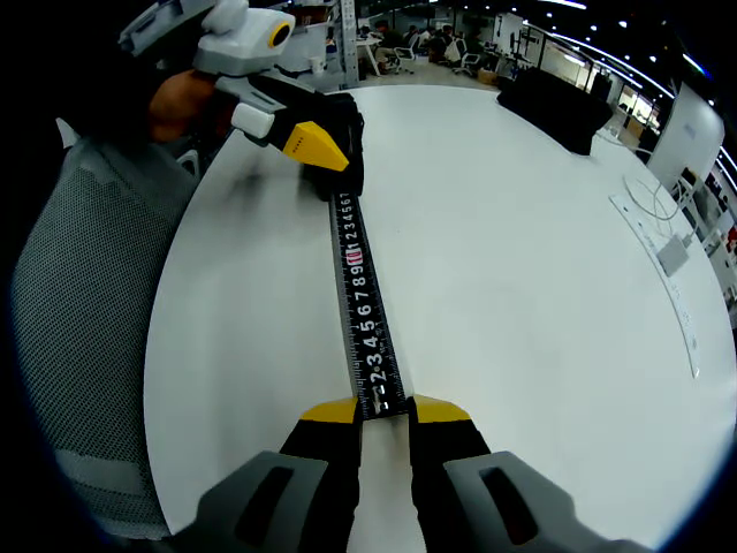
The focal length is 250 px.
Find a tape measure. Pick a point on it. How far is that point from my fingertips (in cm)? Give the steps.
Where the fingertips would meet: pixel (385, 394), depth ≈ 12.5 cm
Tape measure: pixel (370, 350), depth ≈ 12.4 cm
Forward = object depth - fingertip depth = 12.4 - 12.5 = -0.1 cm
Right of the fingertips ≈ -0.8 cm
Down from the fingertips ≈ -2.6 cm
Total distance = sqrt(forward^2 + right^2 + down^2) = sqrt((-0.1)^2 + (-0.8)^2 + (-2.6)^2) = 2.7 cm
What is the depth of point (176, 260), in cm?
18.7
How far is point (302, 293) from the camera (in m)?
0.162
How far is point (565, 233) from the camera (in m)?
0.184
